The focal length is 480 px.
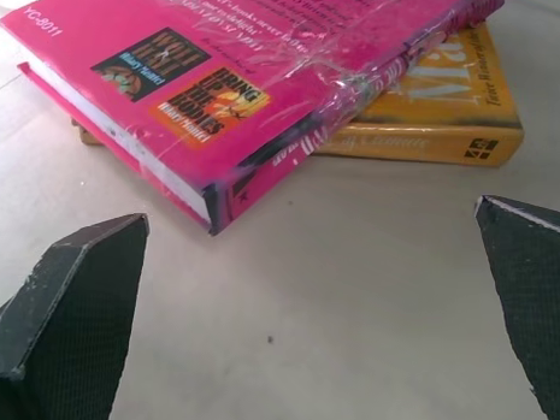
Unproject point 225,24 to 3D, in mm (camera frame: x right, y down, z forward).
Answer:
(-21, -74, 186)

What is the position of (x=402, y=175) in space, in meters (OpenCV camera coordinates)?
(0.049, -0.014, 0.191)

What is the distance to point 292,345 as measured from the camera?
15.0 centimetres

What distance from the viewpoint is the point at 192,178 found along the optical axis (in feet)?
0.47

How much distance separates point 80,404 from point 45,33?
164 mm

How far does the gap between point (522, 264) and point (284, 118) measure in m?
0.09

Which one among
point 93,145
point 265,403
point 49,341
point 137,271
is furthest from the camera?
point 93,145

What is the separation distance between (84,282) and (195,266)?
9.4 centimetres

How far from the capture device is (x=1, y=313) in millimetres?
62

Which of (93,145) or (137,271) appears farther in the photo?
(93,145)

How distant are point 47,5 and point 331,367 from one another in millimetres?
180

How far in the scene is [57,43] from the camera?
178mm

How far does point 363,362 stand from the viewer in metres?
0.15

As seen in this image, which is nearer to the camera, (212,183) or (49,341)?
(49,341)

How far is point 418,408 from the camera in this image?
0.14 metres

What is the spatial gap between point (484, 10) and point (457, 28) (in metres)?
0.02

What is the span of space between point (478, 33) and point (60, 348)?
22.0 centimetres

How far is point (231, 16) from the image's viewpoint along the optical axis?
189 mm

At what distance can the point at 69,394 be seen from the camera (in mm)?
65

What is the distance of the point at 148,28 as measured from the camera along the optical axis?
183 millimetres

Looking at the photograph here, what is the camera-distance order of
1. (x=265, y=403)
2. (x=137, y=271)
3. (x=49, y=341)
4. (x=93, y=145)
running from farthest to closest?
(x=93, y=145), (x=265, y=403), (x=137, y=271), (x=49, y=341)

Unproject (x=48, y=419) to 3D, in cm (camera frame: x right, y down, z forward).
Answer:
(-3.0, 2.7, 6.0)

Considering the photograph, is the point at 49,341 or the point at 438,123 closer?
the point at 49,341
